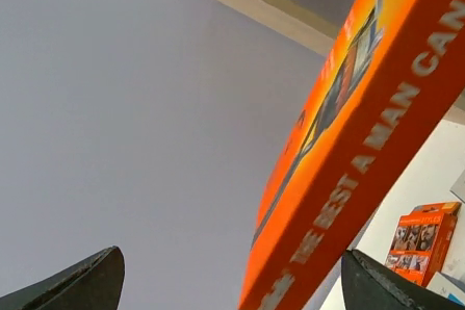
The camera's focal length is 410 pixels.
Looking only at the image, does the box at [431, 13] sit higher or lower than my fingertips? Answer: Higher.
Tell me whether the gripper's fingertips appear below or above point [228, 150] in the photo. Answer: Below.
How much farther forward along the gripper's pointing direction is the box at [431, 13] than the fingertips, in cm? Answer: About 2.0 cm.
